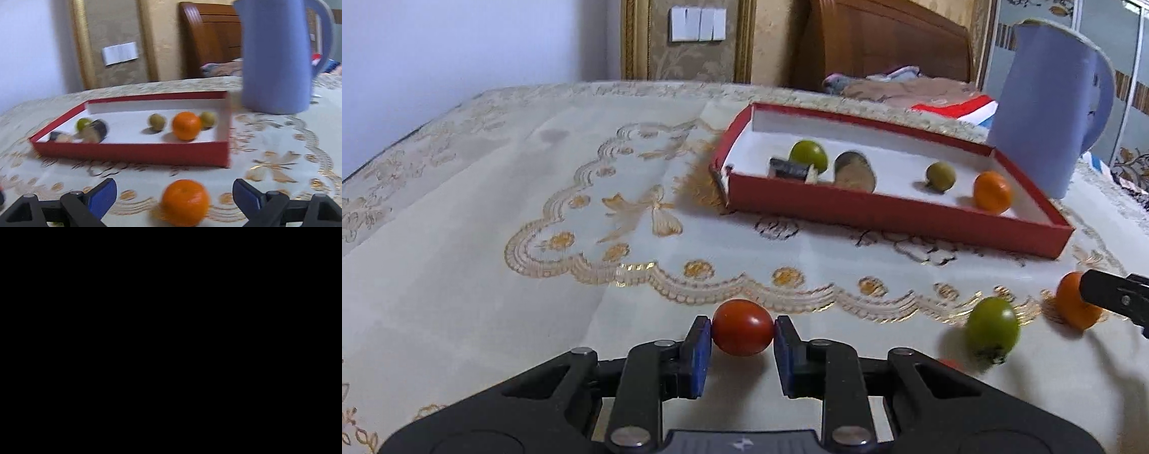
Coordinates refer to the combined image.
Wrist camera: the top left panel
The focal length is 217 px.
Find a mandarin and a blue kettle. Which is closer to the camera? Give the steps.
Mandarin: at (185, 202), depth: about 17.1 cm
Blue kettle: at (276, 55), depth: about 33.8 cm
Depths: 17.1 < 33.8
Closer to the camera: mandarin
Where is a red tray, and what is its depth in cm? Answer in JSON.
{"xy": [134, 152], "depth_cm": 26.8}
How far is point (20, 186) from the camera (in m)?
0.25
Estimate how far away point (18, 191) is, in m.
0.24
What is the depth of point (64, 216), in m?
0.08
